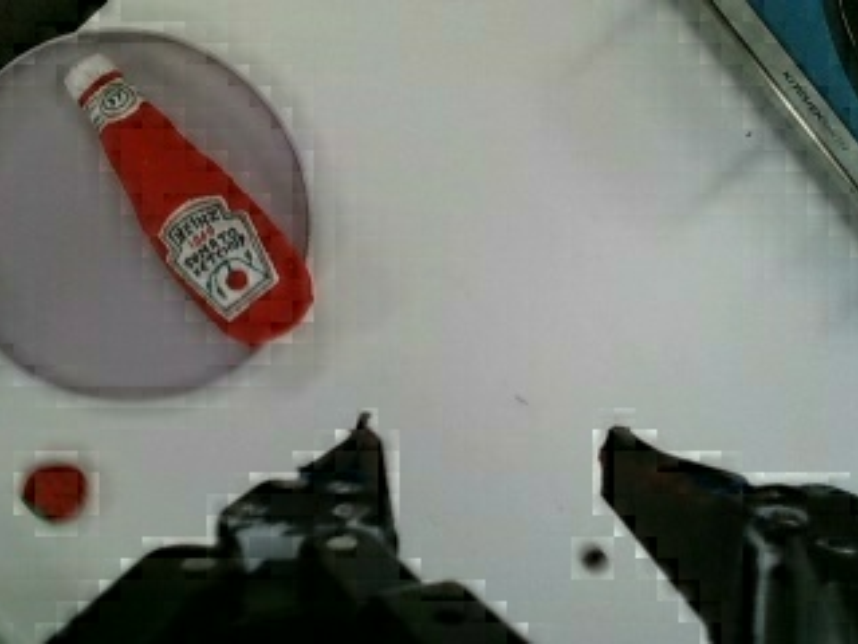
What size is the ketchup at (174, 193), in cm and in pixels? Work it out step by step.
True size ≈ 20.8 cm
Opposite edges: (70, 74), (290, 326)
Size in pixels = sqrt((290 - 70)^2 + (326 - 74)^2) = 335 px
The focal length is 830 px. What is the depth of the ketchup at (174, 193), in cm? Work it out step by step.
Distance from the camera = focal length * true size / size in pixels = 830 * 20.8 / 335 = 51.5 cm
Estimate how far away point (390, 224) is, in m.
0.55
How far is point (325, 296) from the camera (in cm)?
55.0
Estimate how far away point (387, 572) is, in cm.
10.3
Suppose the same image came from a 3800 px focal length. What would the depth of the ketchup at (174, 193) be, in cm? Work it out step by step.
Distance from the camera = focal length * true size / size in pixels = 3800 * 20.8 / 335 = 235.9 cm
